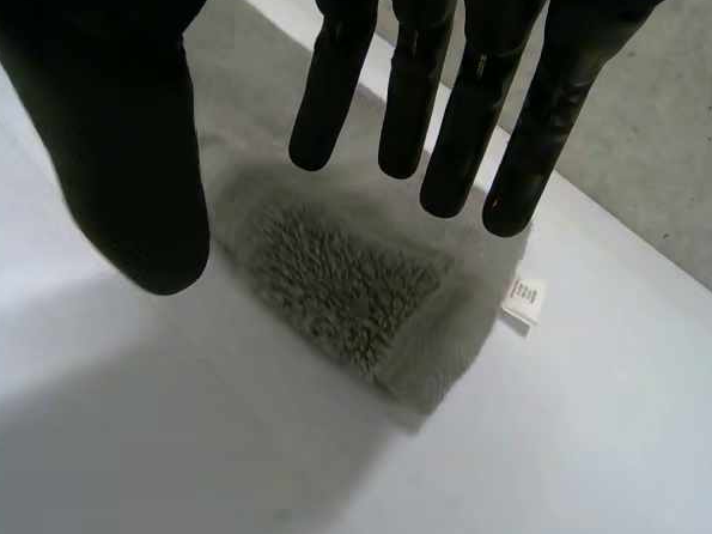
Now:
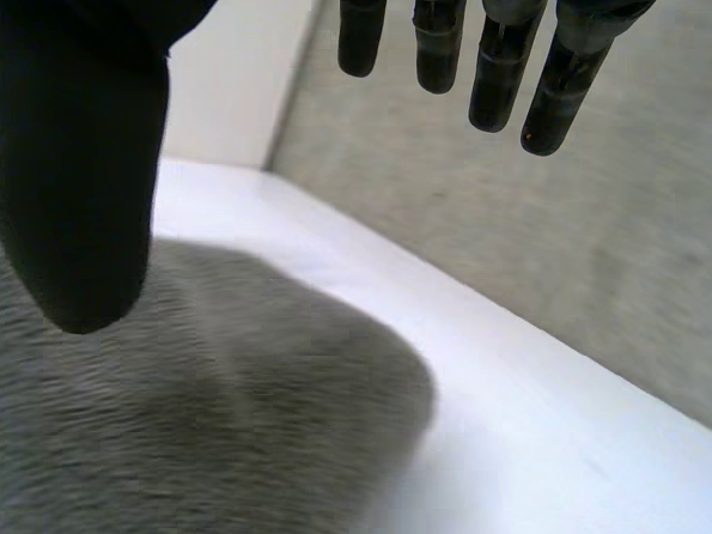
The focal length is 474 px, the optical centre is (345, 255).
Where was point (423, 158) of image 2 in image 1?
out of view
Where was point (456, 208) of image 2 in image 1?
out of view
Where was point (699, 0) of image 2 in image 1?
out of view
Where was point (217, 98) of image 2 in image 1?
out of view
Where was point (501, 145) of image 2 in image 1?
out of view
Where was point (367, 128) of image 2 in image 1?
out of view
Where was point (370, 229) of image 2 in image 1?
out of view
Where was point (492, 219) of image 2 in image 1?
out of view
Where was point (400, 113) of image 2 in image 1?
out of view
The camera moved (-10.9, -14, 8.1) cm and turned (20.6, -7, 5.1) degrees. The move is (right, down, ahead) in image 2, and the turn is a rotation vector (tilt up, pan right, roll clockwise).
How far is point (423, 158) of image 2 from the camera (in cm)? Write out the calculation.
Match in image 1: out of view, so can't triangulate
Depth by eye ≈ 69.9 cm
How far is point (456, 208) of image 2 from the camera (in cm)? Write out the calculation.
Match in image 1: out of view, so can't triangulate
Depth by eye ≈ 66.8 cm
